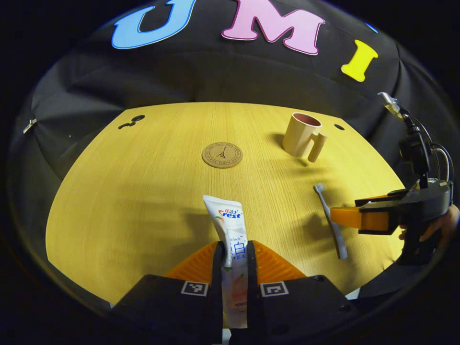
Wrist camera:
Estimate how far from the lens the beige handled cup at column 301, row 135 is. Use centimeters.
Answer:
roughly 31.4cm
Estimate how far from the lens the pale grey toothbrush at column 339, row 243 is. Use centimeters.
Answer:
roughly 19.5cm
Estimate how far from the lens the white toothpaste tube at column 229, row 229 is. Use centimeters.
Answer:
roughly 12.8cm
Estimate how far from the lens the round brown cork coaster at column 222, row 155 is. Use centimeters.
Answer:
roughly 33.1cm
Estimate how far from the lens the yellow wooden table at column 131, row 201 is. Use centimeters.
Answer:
roughly 22.4cm
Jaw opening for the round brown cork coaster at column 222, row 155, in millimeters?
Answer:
roughly 90mm
